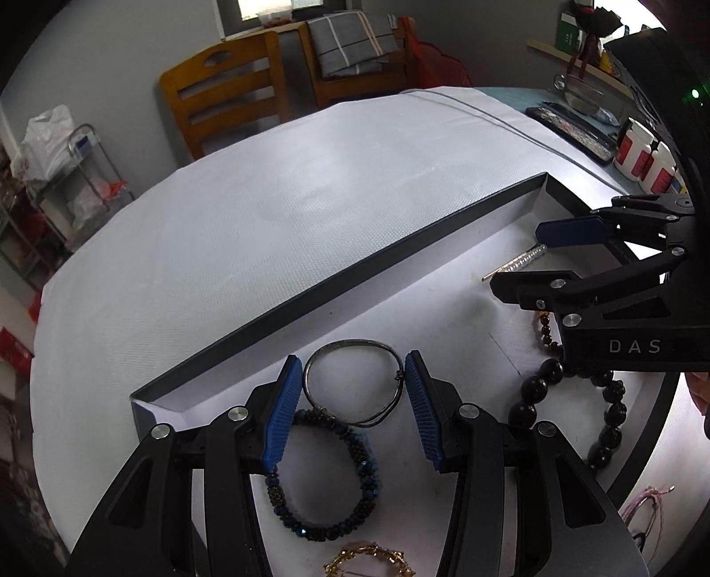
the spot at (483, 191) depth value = 20 cm.
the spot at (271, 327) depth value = 11 cm.
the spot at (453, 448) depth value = 6 cm.
